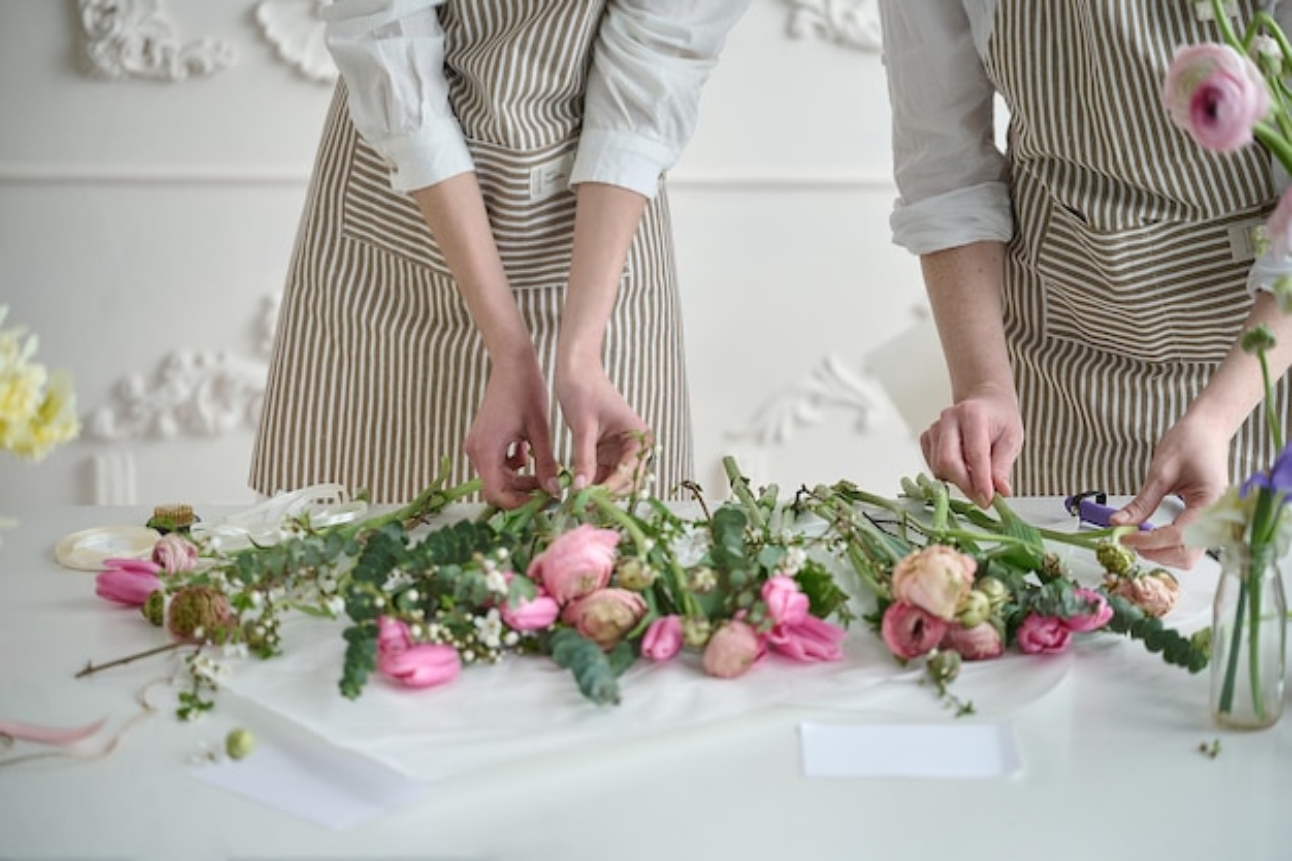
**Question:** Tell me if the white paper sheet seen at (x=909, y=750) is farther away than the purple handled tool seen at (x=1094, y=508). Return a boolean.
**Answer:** false

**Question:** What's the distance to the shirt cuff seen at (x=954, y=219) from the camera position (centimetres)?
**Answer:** 262 cm

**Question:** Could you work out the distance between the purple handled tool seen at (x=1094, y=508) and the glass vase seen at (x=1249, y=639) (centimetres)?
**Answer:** 47 cm

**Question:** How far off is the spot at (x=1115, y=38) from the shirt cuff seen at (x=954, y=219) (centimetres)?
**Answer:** 29 cm

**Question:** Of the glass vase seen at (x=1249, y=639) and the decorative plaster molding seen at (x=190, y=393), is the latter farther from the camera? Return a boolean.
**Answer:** true

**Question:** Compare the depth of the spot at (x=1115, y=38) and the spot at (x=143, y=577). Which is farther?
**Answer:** the spot at (x=1115, y=38)

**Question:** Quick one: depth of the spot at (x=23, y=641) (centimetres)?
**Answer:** 201 cm

